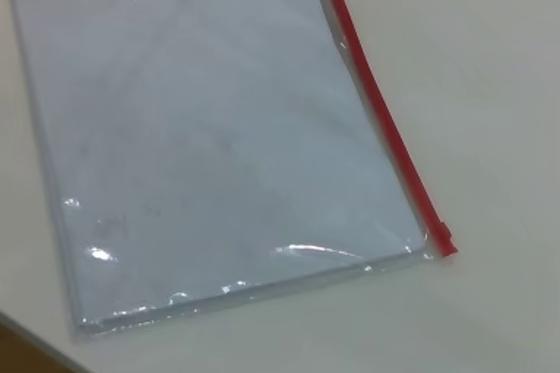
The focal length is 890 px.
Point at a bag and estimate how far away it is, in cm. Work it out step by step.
Location: (209, 133)
Edge pixels: (40, 155), (373, 79)
Size in pixels = sqrt((373 - 40)^2 + (155 - 79)^2) = 342 px
Physical size: about 23.5 cm
Distance = focal length * physical size / size in pixels = 890 * 23.5 / 342 = 61.2 cm
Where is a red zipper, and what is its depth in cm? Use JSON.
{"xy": [385, 119], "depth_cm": 61.9}
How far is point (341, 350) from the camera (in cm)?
52.4
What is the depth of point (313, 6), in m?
0.67
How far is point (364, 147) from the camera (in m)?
0.60
